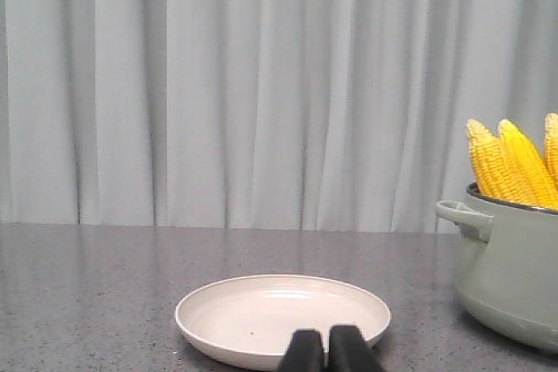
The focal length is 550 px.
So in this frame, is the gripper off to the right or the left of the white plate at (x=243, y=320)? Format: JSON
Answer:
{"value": "right"}
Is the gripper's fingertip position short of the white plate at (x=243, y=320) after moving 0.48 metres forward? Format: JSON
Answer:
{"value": false}
